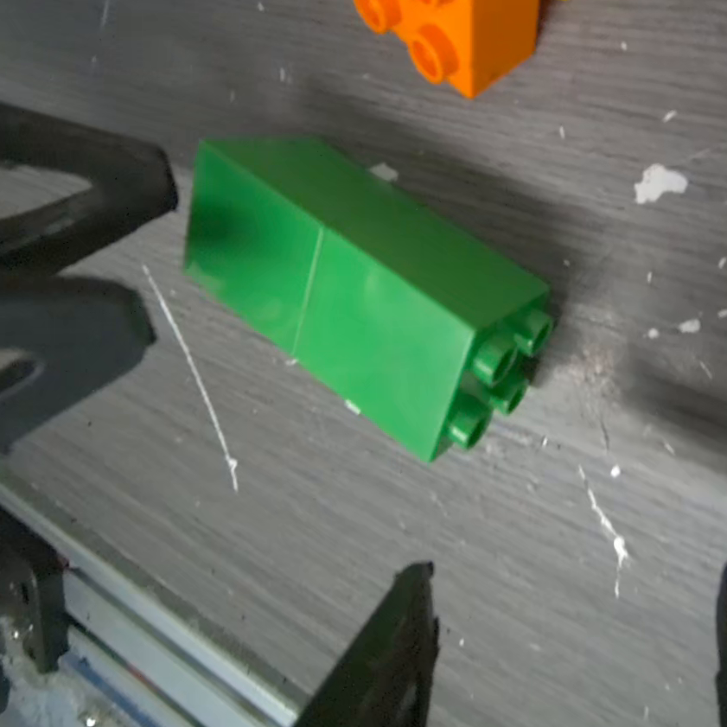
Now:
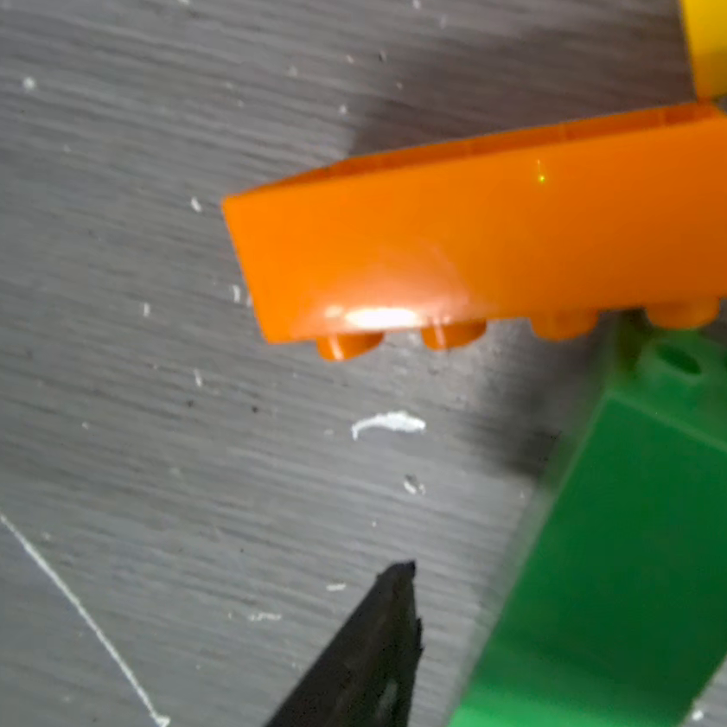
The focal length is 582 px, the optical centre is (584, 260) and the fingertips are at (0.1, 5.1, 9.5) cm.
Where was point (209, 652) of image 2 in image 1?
[261, 396]
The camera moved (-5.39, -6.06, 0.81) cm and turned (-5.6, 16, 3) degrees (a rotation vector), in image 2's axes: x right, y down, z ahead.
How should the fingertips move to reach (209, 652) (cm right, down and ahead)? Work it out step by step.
Same point in image 1: (261, 396)
Lens distortion: small
With the camera's turn undone = (261, 396) rotated by (5.6, -16, -3) degrees = (22, 386)
Shift in y = 386 − 652 = -266 px
Pixels from centre = 386 − 260 = 126 px
Depth = (focal length × move down − pixels from centre × move ahead) / shift = (582 × (-6.06) − 126 × 0.81) / (-266) = (-3526.92 − 102.06) / (-266) = -3628.98 / (-266) = 13.6 cm
Right of the camera ≈ -8.7 cm
Down from the camera ≈ 8.6 cm
From the fingertips = (right, down, depth) − fingertips = (-8.7, 8.6, 13.6) − (0.1, 5.1, 9.5) = (-8.8, 3.5, 4.1) cm
Between the fingers? no
